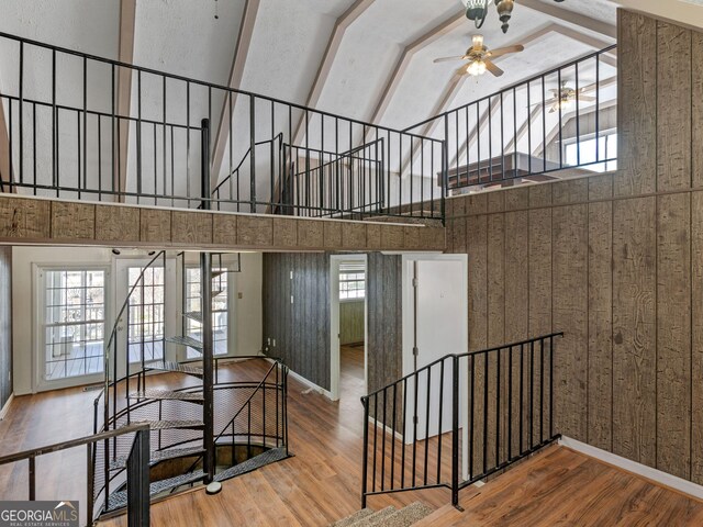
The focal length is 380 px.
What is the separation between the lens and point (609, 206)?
264cm

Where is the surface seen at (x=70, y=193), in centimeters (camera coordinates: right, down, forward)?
(-437, -109, 590)

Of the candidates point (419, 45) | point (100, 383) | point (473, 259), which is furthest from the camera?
point (100, 383)

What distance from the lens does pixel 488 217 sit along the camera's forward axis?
133 inches

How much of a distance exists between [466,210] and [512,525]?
8.04 ft

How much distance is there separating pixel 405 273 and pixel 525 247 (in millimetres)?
1438

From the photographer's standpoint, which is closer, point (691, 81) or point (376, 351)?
point (691, 81)

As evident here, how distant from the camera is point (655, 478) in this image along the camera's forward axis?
2416 mm

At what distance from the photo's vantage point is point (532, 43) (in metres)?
5.17

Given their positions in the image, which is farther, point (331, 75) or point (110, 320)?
point (110, 320)

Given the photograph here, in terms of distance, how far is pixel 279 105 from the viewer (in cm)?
555

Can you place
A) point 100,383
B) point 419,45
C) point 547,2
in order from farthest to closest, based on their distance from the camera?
point 100,383
point 419,45
point 547,2

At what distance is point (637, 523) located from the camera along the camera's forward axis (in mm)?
2021

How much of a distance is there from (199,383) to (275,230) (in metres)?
5.19

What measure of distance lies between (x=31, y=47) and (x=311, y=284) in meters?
4.48

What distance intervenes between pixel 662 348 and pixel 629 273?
50 centimetres

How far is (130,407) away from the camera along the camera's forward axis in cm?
388

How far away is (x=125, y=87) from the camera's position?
4316 mm

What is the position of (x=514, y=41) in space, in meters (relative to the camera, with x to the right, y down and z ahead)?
(2.25, -3.06, 5.22)

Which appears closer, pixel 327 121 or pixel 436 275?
pixel 436 275

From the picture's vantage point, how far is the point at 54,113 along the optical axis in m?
1.98

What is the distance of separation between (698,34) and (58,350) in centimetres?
855

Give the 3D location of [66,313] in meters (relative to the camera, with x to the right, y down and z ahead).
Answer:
(-4.79, 0.84, 6.37)
